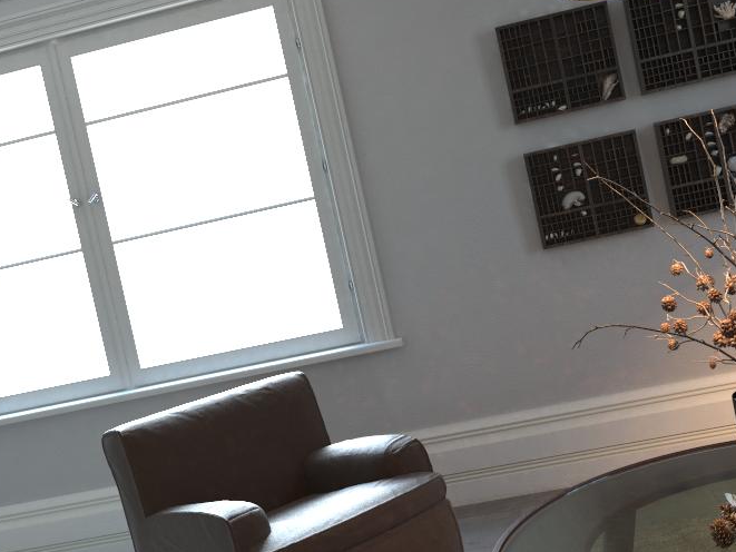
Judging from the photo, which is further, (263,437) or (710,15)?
(710,15)

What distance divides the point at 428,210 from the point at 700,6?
4.62 ft

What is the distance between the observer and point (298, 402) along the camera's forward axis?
12.1 feet

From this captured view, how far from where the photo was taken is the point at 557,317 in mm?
4251

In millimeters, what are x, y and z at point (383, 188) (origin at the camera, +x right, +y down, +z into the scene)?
(68, -383, 4315)

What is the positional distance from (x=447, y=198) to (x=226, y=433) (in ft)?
4.80

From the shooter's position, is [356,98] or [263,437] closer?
[263,437]

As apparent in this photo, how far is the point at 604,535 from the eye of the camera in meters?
2.20

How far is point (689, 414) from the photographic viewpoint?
4.16m

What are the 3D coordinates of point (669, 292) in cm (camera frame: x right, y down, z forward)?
(128, 7, 417)

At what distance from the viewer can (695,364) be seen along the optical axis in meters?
4.18

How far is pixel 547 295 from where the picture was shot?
13.9 feet

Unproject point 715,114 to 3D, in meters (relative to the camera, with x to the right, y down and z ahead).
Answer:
(1.44, -0.67, 4.06)

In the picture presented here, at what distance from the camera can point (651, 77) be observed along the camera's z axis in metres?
4.09

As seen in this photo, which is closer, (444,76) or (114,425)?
(444,76)

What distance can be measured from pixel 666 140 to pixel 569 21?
64 cm

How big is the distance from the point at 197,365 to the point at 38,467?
914 millimetres

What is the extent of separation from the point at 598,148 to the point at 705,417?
122 centimetres

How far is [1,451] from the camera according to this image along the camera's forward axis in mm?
4675

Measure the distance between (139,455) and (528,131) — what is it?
2.10 metres

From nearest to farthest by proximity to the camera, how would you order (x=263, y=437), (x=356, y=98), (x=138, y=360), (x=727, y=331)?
(x=727, y=331) → (x=263, y=437) → (x=356, y=98) → (x=138, y=360)

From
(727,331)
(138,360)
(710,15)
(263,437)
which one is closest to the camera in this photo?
(727,331)

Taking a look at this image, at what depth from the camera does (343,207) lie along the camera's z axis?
4.33m
